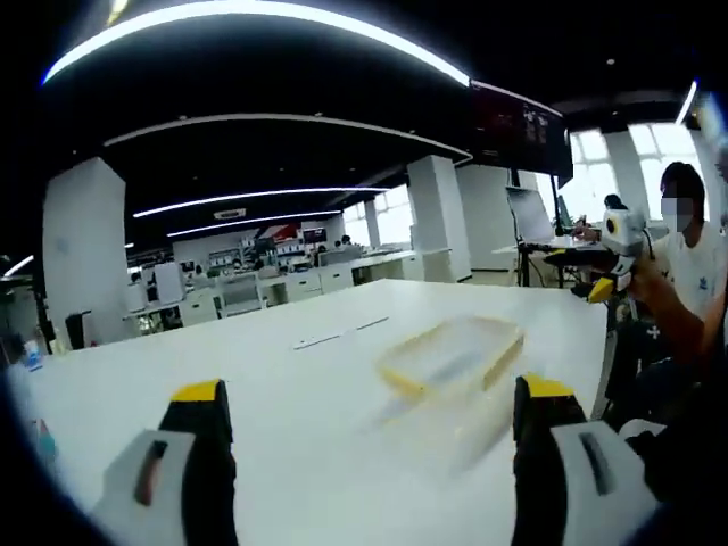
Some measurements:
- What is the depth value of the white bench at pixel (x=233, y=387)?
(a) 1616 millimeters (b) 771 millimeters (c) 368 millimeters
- (c)
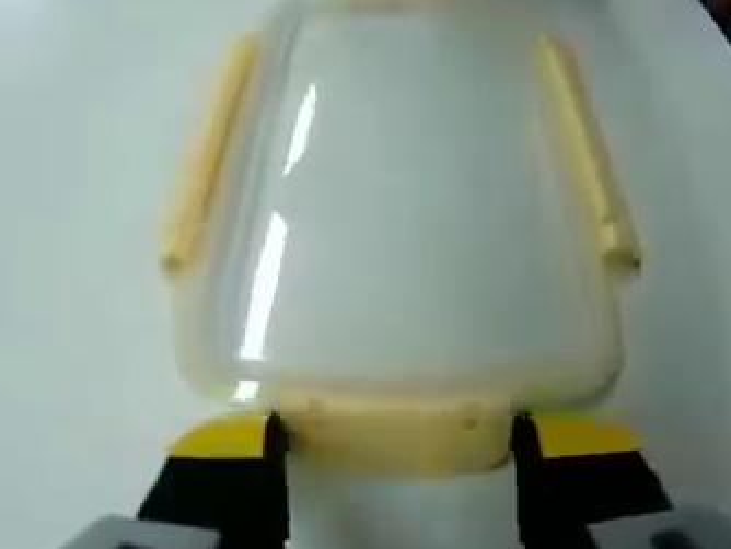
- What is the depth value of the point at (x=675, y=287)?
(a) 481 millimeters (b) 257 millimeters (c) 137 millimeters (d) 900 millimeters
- (c)
